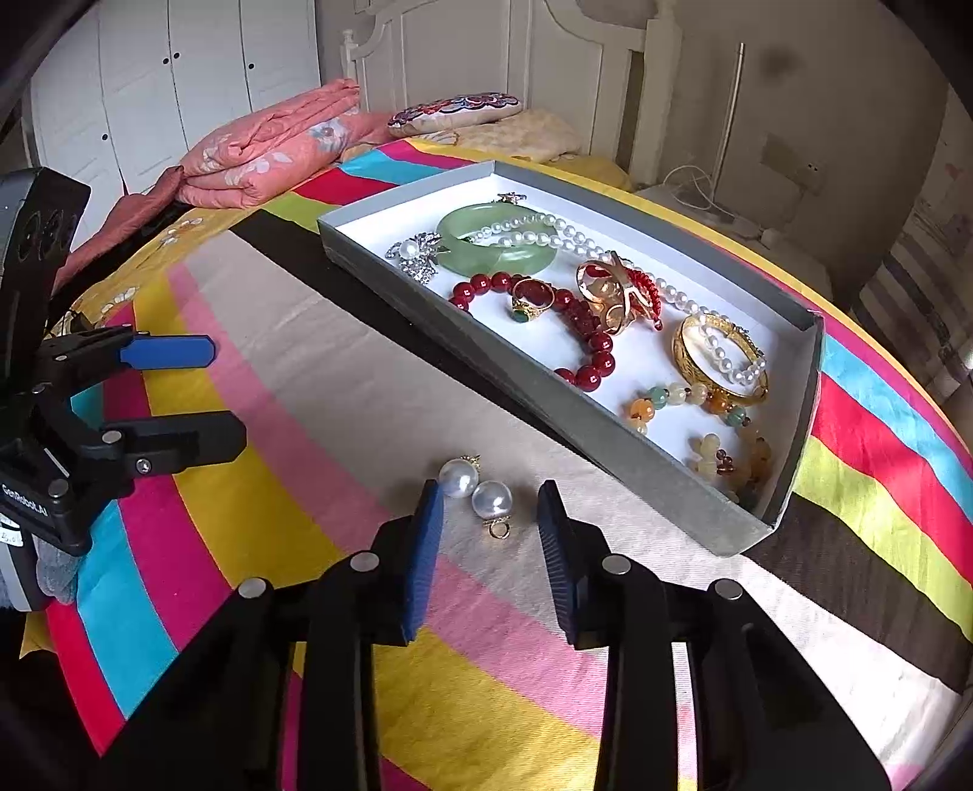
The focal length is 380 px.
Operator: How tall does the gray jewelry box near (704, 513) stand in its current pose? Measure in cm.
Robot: 3.1 centimetres.
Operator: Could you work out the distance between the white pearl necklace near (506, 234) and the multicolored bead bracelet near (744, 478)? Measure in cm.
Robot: 20.7 centimetres.
